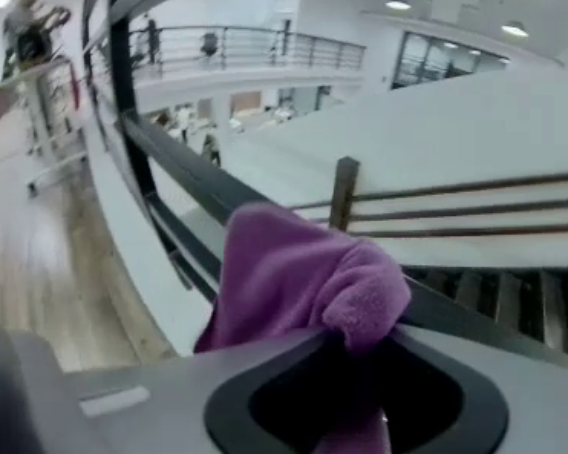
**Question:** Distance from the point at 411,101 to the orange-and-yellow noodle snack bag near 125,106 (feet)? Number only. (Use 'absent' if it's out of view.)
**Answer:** absent

**Question:** Where in the image do you see the stairs, and how far from the camera (in feet)? (Use 'absent' if it's out of view.)
**Answer:** 525,302, 2.7 feet

**Question:** Along the viewing direction, how far away is the point at 522,213 (feet)? Number only.
**Answer:** 2.8

**Question:** Can you see whether the point at 372,39 or the point at 365,229 is farther from the camera?
**Answer:** point at 372,39

